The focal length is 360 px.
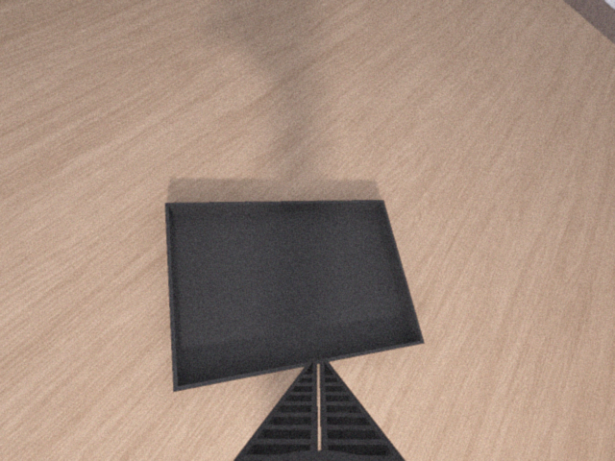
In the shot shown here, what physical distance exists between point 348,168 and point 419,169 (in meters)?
0.12

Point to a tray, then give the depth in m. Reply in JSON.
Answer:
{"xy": [282, 286], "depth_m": 0.377}

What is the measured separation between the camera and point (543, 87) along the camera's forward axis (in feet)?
2.37

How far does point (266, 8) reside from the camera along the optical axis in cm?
54.7

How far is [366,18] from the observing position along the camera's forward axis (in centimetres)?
61.9

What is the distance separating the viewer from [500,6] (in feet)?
2.63

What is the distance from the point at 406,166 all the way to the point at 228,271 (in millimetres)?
296

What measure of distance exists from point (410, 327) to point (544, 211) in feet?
1.12

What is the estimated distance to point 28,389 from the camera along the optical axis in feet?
0.92

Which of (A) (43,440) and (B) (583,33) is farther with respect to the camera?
(B) (583,33)

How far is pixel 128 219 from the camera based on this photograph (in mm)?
356

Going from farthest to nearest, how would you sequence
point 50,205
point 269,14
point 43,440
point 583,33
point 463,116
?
point 583,33 > point 463,116 > point 269,14 > point 50,205 > point 43,440

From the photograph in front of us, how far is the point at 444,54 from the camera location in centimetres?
65.4

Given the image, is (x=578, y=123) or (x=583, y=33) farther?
(x=583, y=33)

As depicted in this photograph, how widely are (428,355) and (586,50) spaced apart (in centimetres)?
90.0

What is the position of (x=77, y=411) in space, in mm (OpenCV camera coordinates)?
(-182, 143, 285)

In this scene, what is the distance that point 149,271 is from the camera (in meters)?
0.34

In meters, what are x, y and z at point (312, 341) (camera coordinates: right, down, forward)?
(0.005, 0.112, 0.365)
